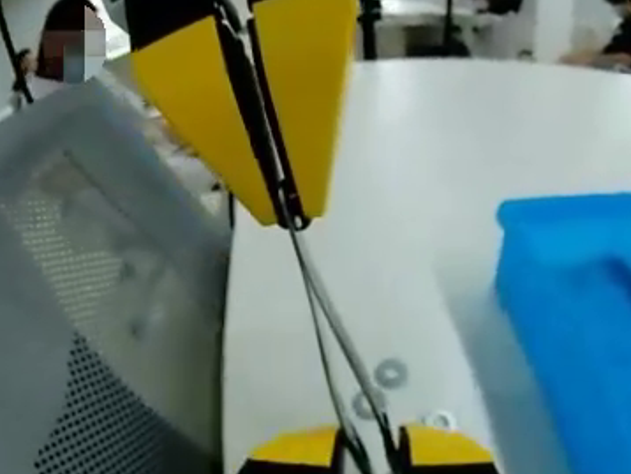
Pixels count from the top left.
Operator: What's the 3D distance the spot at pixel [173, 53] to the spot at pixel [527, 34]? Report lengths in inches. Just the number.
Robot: 184.2
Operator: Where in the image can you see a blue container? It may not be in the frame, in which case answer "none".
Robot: [603, 464]
